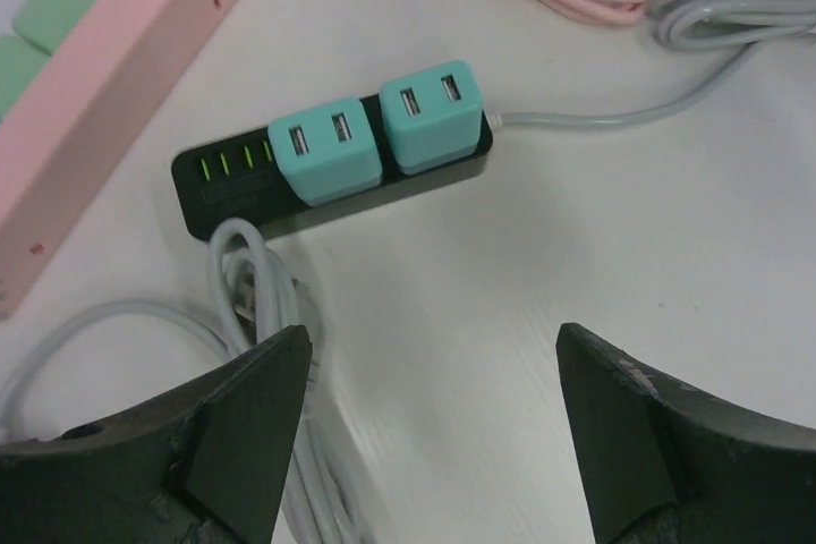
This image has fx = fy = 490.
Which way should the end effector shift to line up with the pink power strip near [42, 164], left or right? Left
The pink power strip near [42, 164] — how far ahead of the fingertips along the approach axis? 10 centimetres
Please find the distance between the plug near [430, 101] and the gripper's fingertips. 10 centimetres
